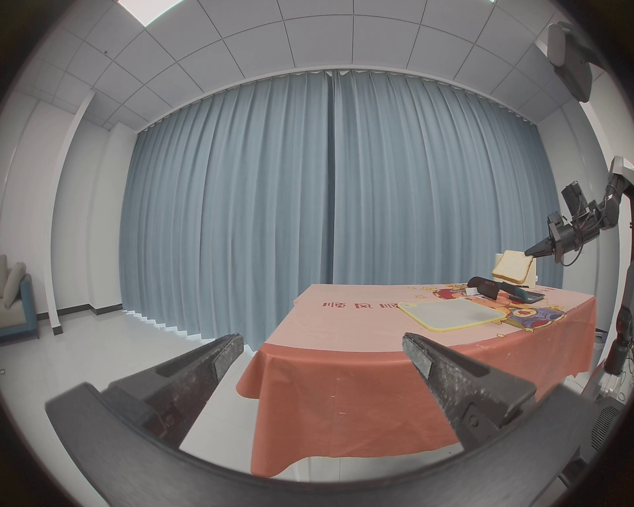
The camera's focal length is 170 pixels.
Question: What's the 3D distance the surface at (371, 164) to the surface at (341, 162)?
(a) 0.13 metres
(b) 0.26 metres
Answer: (b)

Question: What is the depth value of the surface at (421, 239)?
(a) 2.13 metres
(b) 3.76 metres
(c) 1.21 metres
(d) 0.69 metres
Answer: (c)

Question: If you stretched a string from the surface at (404, 174) straight to the surface at (167, 254), how long would it be?
(a) 1.22 metres
(b) 0.62 metres
(c) 2.40 metres
Answer: (c)

Question: How far is the surface at (390, 353) from me, looking through this camera?
(a) 0.23 metres
(b) 0.14 metres
Answer: (a)

Question: What's the depth of the surface at (341, 162) in this frame?
(a) 0.79 metres
(b) 1.27 metres
Answer: (b)

Question: Guess how far the surface at (222, 164) is from the lens.
(a) 2.89 metres
(b) 1.40 metres
(c) 5.97 metres
(d) 0.68 metres
Answer: (b)

Question: How far does the surface at (167, 254) lie from the point of view of this shot?
(a) 1.47 metres
(b) 3.04 metres
Answer: (a)

Question: What's the camera's distance to the surface at (404, 174)?
(a) 0.60 metres
(b) 0.29 metres
(c) 1.23 metres
Answer: (c)

